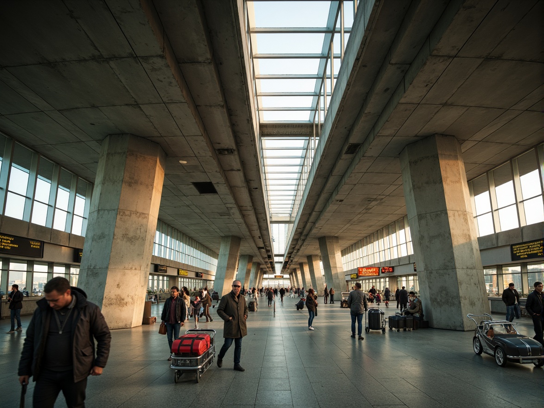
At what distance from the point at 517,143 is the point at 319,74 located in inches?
377

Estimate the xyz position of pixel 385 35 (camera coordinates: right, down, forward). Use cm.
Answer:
(306, -455, 994)

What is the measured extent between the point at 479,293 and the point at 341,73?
31.2 ft

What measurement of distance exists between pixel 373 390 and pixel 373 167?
47.2ft

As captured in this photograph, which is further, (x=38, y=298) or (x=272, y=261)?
(x=272, y=261)

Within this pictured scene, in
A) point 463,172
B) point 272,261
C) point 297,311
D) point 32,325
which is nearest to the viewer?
point 32,325

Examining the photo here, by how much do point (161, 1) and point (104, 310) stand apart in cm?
1054

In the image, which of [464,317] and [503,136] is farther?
[503,136]

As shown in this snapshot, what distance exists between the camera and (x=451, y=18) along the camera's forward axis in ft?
27.2

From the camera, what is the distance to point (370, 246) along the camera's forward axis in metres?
47.6

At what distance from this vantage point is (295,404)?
5.27m

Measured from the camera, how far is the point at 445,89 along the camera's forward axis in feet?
37.5

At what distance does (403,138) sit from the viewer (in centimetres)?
1520

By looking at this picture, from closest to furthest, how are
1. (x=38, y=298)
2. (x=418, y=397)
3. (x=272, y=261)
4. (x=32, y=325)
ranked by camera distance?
(x=32, y=325) → (x=418, y=397) → (x=38, y=298) → (x=272, y=261)

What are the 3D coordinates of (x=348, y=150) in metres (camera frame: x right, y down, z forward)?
(3.64, -2.55, 17.58)

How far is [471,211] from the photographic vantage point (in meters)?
14.7

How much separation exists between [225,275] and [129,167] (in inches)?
1012

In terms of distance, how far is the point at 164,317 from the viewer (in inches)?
338

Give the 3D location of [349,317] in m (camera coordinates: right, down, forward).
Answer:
(4.34, 6.38, 20.68)

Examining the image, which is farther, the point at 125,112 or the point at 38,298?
the point at 38,298

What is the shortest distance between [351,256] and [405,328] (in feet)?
146

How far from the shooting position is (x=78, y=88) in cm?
1142

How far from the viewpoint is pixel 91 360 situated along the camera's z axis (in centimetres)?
361
